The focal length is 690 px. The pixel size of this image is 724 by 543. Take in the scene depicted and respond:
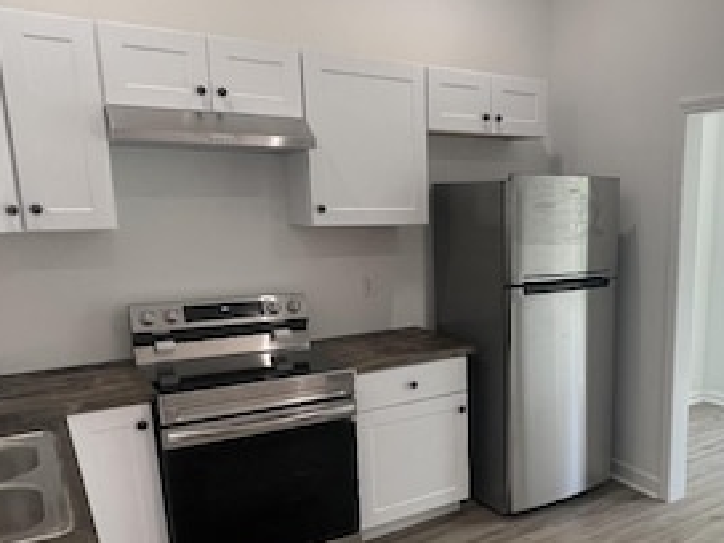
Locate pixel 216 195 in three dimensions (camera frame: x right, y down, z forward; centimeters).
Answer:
(-58, -31, 341)

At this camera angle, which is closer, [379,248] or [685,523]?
[685,523]

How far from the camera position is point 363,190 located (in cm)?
334

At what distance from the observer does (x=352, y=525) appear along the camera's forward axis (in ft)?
9.91

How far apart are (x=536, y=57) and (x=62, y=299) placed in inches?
107

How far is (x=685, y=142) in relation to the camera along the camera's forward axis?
318 centimetres

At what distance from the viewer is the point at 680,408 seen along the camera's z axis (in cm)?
328

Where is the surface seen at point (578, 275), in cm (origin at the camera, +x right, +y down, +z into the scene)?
(109, 2, 330)

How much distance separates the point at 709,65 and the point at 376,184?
164 cm

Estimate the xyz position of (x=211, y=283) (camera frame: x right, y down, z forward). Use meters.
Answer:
(-0.62, 0.08, 3.42)

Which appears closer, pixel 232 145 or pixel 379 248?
pixel 232 145

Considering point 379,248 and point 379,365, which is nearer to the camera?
point 379,365

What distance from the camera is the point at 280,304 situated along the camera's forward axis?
3435 millimetres

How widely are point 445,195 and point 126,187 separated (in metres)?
1.41

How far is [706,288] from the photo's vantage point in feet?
16.1

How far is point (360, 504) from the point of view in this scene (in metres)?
3.10

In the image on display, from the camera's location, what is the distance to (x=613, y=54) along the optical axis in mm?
3590

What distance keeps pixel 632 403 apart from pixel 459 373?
104 cm

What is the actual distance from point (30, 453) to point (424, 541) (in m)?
1.71

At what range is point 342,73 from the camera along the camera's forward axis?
3.27 m

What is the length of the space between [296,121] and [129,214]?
802 millimetres
